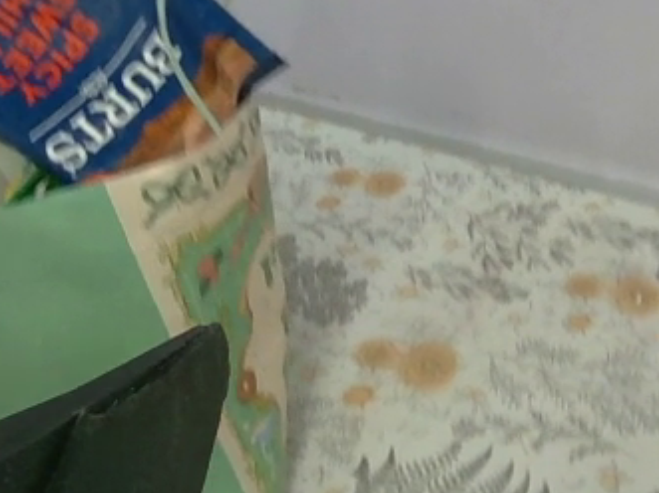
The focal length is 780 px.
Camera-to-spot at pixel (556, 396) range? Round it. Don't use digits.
Fifty-three centimetres.
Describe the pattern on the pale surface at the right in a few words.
Grey leafy sprigs and orange blotches
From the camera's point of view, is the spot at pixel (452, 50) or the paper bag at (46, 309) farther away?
The spot at pixel (452, 50).
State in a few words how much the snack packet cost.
Can't tell from the photo
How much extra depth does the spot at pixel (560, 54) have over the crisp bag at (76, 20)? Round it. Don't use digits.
Twenty-five centimetres.
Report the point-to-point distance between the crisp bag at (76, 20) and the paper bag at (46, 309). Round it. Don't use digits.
Fourteen centimetres.
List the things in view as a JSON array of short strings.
["snack packet", "green and cream bag", "patterned surface", "plain pale surface", "black gripper finger"]
